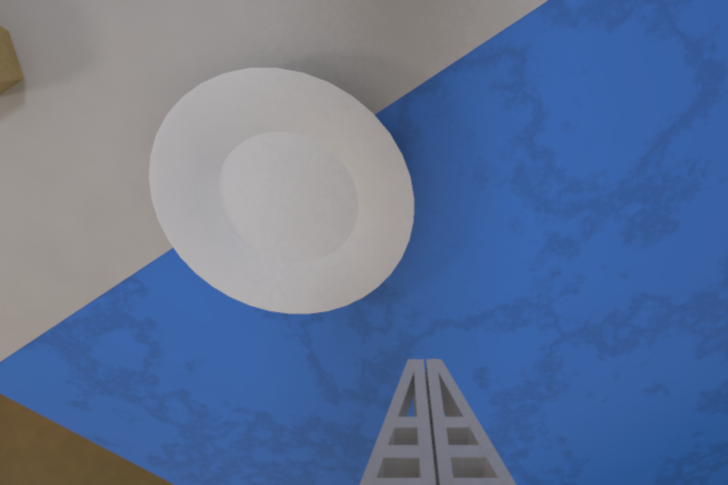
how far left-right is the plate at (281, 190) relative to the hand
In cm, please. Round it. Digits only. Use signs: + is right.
-8

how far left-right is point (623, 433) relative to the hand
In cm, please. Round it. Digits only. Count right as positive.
19

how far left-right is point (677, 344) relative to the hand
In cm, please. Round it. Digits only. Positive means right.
20

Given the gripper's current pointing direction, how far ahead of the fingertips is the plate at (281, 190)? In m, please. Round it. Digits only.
0.12

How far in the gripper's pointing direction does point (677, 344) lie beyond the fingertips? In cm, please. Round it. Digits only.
12

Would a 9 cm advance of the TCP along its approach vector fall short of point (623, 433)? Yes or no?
yes

